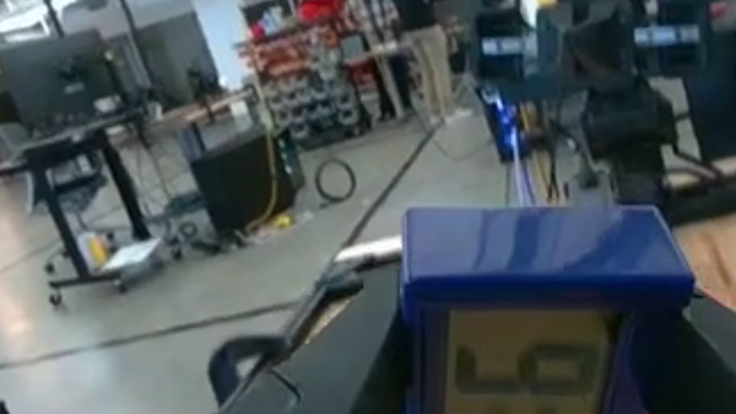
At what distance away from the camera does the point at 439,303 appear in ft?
0.297

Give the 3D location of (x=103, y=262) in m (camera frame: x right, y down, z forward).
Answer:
(-1.473, 0.310, 4.378)

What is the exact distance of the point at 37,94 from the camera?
3.740 metres

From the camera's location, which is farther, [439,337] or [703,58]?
[703,58]

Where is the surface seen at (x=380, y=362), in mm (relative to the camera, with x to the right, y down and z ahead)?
(2, 16, 79)

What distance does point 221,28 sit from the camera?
538.0 centimetres

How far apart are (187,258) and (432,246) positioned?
4.520m

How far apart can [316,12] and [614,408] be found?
5.369 meters

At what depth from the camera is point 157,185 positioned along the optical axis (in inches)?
195.57

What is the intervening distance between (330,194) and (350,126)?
0.833 metres

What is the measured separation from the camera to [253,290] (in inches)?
141.17

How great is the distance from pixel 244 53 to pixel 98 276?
1957 millimetres

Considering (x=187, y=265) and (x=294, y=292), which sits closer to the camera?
(x=294, y=292)

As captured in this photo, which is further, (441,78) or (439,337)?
(441,78)

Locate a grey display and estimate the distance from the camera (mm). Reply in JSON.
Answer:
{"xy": [539, 387], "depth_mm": 97}

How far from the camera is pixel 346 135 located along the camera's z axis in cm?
551.7

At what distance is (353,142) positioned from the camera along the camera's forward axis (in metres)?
5.592

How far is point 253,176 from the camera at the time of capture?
14.421 ft
